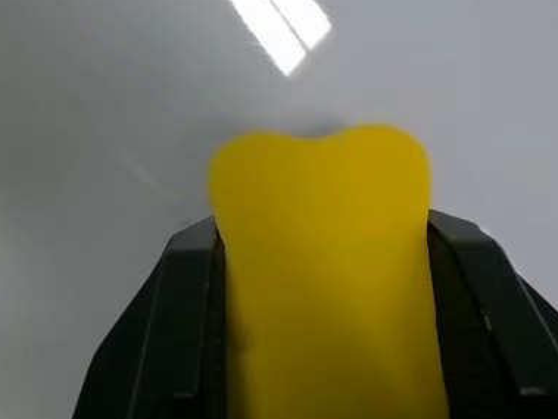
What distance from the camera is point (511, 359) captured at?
6.4cm

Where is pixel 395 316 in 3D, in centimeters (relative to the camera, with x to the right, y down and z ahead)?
(1.6, 1.5, 8.2)

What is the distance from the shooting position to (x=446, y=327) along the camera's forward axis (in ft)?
0.26

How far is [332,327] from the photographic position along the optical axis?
8.1 cm

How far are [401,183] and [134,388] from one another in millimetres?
48

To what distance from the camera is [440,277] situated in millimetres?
82

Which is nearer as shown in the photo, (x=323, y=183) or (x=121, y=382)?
(x=121, y=382)

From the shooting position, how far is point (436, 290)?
0.08 meters

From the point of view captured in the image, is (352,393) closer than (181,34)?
Yes

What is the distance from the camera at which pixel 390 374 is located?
0.259 ft

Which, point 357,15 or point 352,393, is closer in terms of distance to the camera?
point 352,393

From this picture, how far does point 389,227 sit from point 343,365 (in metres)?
0.02

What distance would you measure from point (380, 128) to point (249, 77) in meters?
0.04

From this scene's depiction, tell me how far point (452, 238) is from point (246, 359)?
32 millimetres

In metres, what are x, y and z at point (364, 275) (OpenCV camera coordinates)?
(0.012, 0.009, 0.083)

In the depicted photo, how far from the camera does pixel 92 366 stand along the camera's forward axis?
65mm

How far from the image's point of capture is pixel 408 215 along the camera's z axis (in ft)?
0.28

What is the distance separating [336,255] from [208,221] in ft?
0.07

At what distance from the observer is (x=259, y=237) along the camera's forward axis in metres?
0.08

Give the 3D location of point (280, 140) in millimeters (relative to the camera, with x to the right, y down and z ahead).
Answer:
(0, -11, 89)
